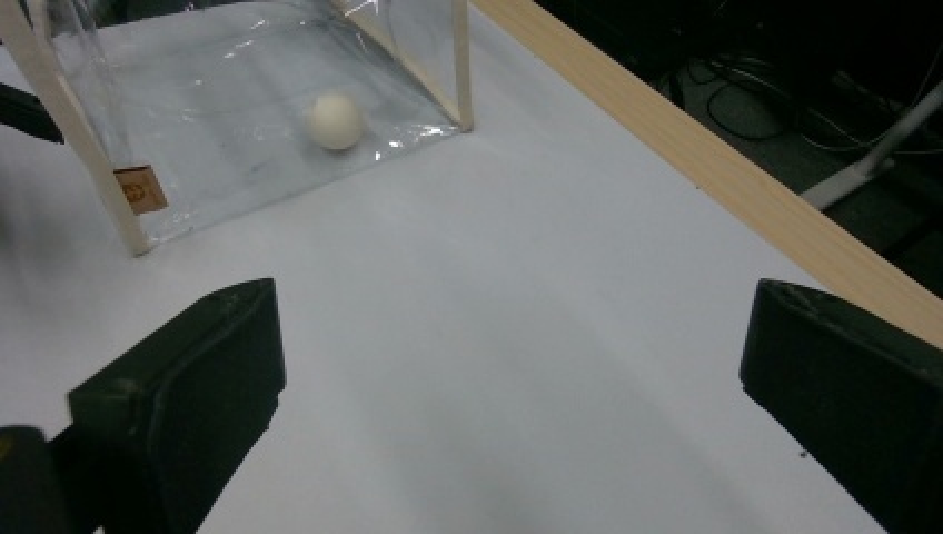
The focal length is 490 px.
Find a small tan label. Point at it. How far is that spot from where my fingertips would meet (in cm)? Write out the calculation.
Where the fingertips would meet: pixel (509, 294), depth ≈ 11.2 cm
Small tan label: pixel (139, 190), depth ≈ 26.4 cm
Ahead = object depth - fingertip depth = 26.4 - 11.2 = 15.2 cm
Right of the fingertips ≈ -19.1 cm
Down from the fingertips ≈ -4.8 cm
Distance = √(ahead² + right² + down²) = √(15.2² + (-19.1)² + (-4.8)²) = 24.9 cm
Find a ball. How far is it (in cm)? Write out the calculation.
Pixel: (336, 121)
Opposite edges: (334, 90), (334, 150)
Span in the image = 150 - 90 = 60 px
Actual span ≈ 4.1 cm
Distance = focal length × actual span / span in the image = 490 × 4.1 / 60 = 33.5 cm
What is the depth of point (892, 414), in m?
0.064
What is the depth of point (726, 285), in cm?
31.4
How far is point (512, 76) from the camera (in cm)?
43.6
